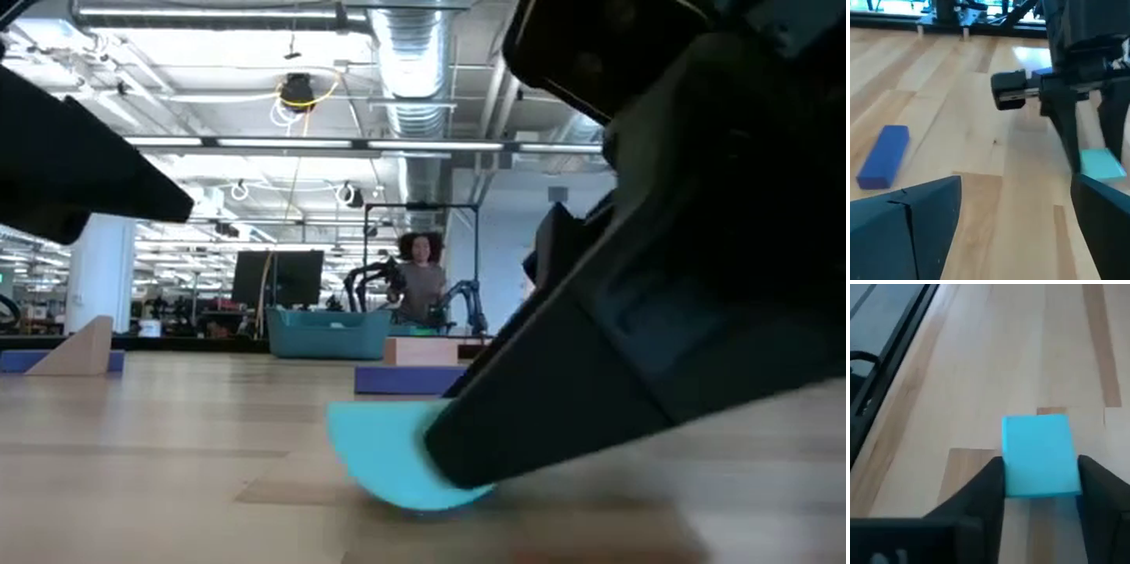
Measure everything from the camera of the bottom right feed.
- If you stretched a string from the cyan block at pixel (1040, 454) straight to the spot at pixel (938, 347), how long would it be?
Options: 145 mm | 279 mm | 536 mm
- 145 mm
- Please tell me the depth of the cyan block at pixel (1040, 454) as seen from the camera.
Options: 68 mm | 105 mm
- 105 mm
- What's the distance from my viewpoint to the spot at pixel (938, 347)?
Options: 211 mm | 441 mm
- 211 mm
- Tell me the distance from the camera to the spot at pixel (1110, 481).
Options: 76 mm | 37 mm
- 76 mm
- quick check: the spot at pixel (854, 458) or the spot at pixel (977, 503) closer to cam?
Options: the spot at pixel (854, 458) | the spot at pixel (977, 503)
- the spot at pixel (977, 503)
- Camera-wise, the spot at pixel (1103, 394) or the spot at pixel (1034, 306), which is closer?
Options: the spot at pixel (1103, 394) | the spot at pixel (1034, 306)
- the spot at pixel (1103, 394)
- Would the spot at pixel (1092, 542) be more than 100 mm from the camera in this shot?
Options: No | Yes
- No
